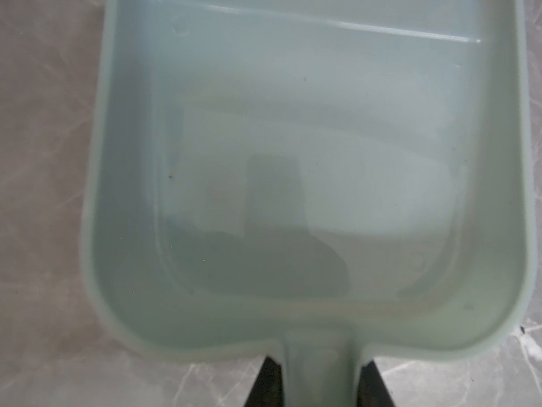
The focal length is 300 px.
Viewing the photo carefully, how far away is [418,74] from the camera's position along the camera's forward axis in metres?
0.09

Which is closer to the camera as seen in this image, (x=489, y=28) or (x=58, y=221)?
(x=489, y=28)

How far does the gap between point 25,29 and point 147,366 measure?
0.375 feet

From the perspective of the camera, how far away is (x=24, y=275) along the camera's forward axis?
4.72 inches

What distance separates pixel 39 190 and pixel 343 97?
0.11 meters

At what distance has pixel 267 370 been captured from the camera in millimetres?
89

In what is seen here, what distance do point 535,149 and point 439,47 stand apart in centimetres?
5.8

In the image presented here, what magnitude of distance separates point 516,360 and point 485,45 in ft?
0.40

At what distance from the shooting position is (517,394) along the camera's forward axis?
122 mm

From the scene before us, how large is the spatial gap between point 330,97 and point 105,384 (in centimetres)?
12.7

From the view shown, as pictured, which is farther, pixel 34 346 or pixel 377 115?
pixel 34 346

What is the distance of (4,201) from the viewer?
0.380 feet

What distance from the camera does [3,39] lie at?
10.7cm

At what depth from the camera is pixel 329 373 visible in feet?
0.25

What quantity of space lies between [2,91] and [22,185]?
0.03m

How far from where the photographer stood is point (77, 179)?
11.4 centimetres

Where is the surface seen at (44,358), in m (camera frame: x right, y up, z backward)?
(-0.078, -0.051, -0.125)

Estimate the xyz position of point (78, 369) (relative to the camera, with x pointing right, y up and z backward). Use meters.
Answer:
(-0.068, -0.056, -0.125)

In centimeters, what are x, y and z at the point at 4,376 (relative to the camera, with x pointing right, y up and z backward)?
(-9.2, -5.6, -12.6)

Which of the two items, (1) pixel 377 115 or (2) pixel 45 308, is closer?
(1) pixel 377 115

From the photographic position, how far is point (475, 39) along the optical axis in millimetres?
92
